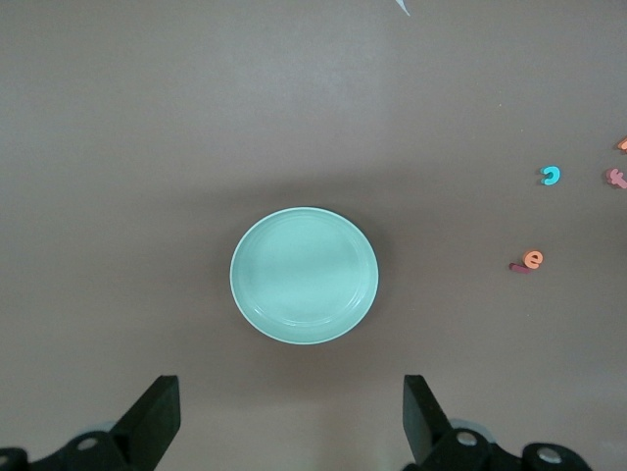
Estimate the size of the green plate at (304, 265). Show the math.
Actual span ≈ 19.6 cm
Edge pixels: (230, 275), (377, 275)
Span in the image = 377 - 230 = 147 px
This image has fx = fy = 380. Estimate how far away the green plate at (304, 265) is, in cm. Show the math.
Distance from the camera = focal length * actual span / span in the image = 380 * 19.6 / 147 = 50.7 cm
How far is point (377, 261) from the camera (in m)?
0.53
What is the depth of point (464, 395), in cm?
60.0
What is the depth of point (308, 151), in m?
0.48
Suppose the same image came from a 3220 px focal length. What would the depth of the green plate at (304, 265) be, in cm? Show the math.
Distance from the camera = focal length * actual span / span in the image = 3220 * 19.6 / 147 = 429.3 cm
